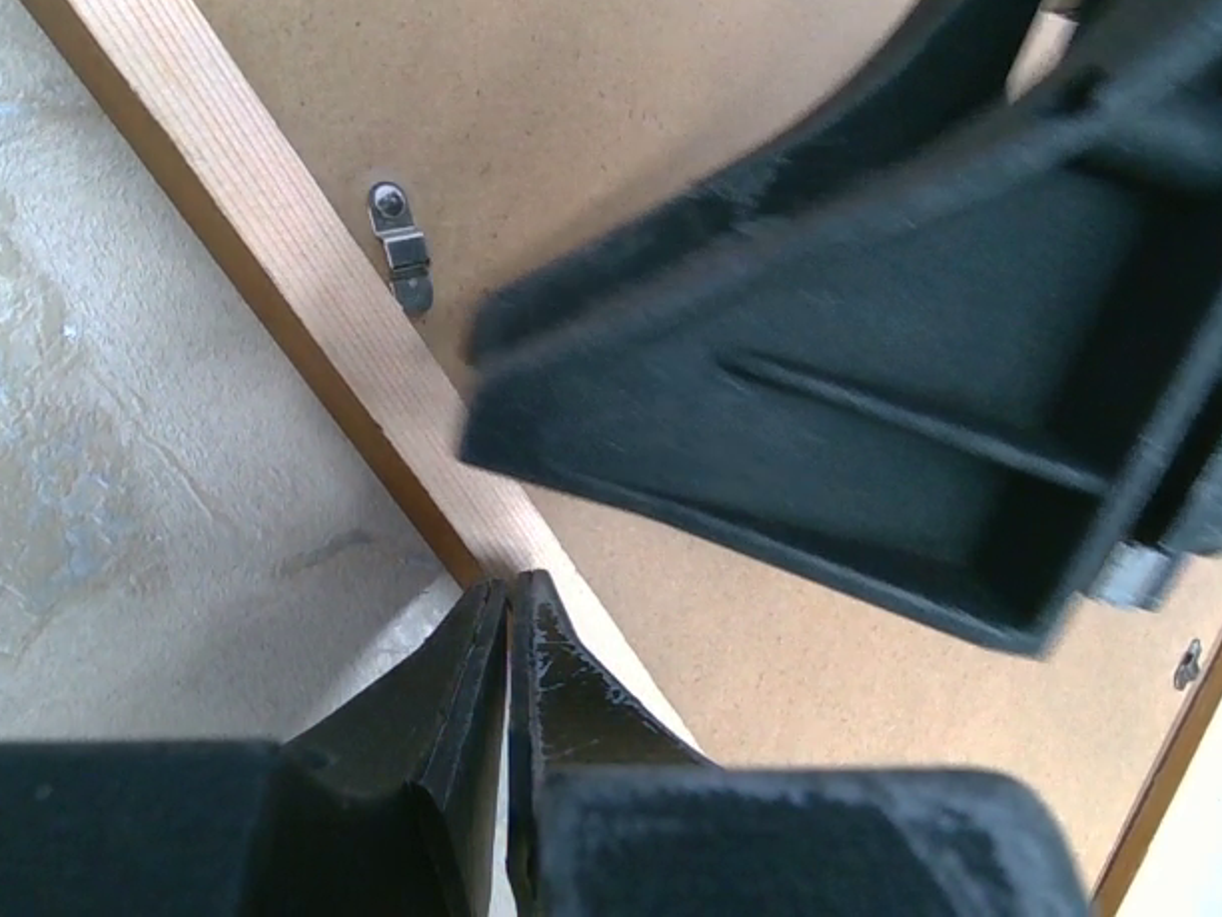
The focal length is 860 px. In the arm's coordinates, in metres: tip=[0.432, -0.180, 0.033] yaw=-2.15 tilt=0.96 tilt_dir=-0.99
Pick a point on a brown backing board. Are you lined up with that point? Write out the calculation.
Brown backing board: pixel (542, 88)
Where the gripper would land, going straight down: (462, 576)
Offset right in the picture ≈ 0.009 m
Offset up in the picture ≈ 0.093 m
Picture right, in the arm's axes = (cos(yaw), sin(yaw)) = (cos(-2.15), sin(-2.15)) = (-0.547, -0.837)
Picture up, in the arm's axes = (-sin(yaw), cos(yaw)) = (0.837, -0.547)
Move = offset right × picture right + offset up × picture up = 0.009 × (-0.547, -0.837) + 0.093 × (0.837, -0.547) = (0.073, -0.058) m
Goal = tip + move = (0.432, -0.180) + (0.073, -0.058) = (0.505, -0.238) m
Distance to move = √(0.073² + (-0.058)²) = 0.093 m
Lined up (within 0.02 m)? 0.093 ≥ 0.02, so no
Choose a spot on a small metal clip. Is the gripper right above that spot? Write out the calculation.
Small metal clip: pixel (400, 236)
Where the gripper would land, going straight down: (462, 576)
Offset right in the picture ≈ -0.018 m
Offset up in the picture ≈ 0.061 m
Picture right, in the arm's axes = (cos(yaw), sin(yaw)) = (cos(-2.15), sin(-2.15)) = (-0.547, -0.837)
Picture up, in the arm's axes = (-sin(yaw), cos(yaw)) = (0.837, -0.547)
Move = offset right × picture right + offset up × picture up = -0.018 × (-0.547, -0.837) + 0.061 × (0.837, -0.547) = (0.061, -0.018) m
Goal = tip + move = (0.432, -0.180) + (0.061, -0.018) = (0.493, -0.198) m
Distance to move = √(0.061² + (-0.018)²) = 0.064 m
Lined up (within 0.02 m)? 0.064 ≥ 0.02, so no
